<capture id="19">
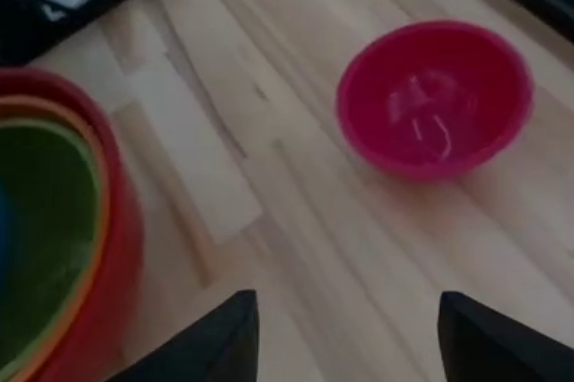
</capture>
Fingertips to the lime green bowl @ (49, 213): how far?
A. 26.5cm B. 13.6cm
A. 26.5cm
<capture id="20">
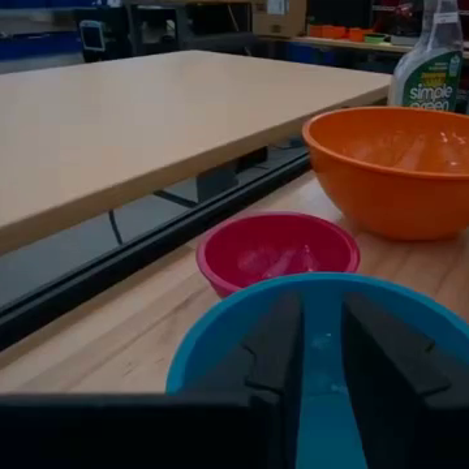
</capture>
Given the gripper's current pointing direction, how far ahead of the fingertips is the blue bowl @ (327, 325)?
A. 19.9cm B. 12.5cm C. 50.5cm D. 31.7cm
B. 12.5cm
